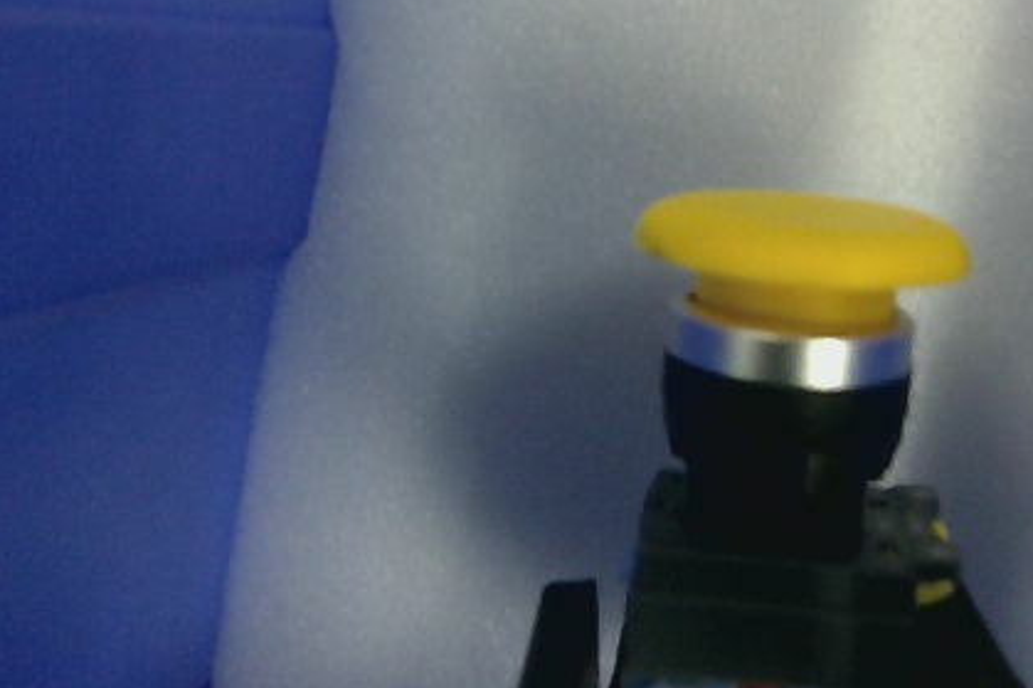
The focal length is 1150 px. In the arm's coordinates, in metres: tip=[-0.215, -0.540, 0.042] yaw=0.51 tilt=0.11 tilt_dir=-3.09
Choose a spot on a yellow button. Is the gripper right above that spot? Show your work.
Yellow button: pixel (780, 260)
Going straight down, the gripper lands at: (752, 649)
Error right in the picture ≈ 0.005 m
Error up in the picture ≈ 0.057 m
Picture right, in the arm's axes = (cos(yaw), sin(yaw)) = (cos(0.51), sin(0.51)) = (0.873, 0.488)
Picture up, in the arm's axes = (-sin(yaw), cos(yaw)) = (-0.488, 0.873)
Move = error right * picture right + error up * picture up = 0.005 * (0.873, 0.488) + 0.057 * (-0.488, 0.873) = (-0.023, 0.052) m
Target = tip + move = (-0.215, -0.540) + (-0.023, 0.052) = (-0.238, -0.488) m
Length of the move = sqrt((-0.023)^2 + 0.052^2) = 0.057 m
Lined up (within 0.02 m)? 0.057 >= 0.02, so no
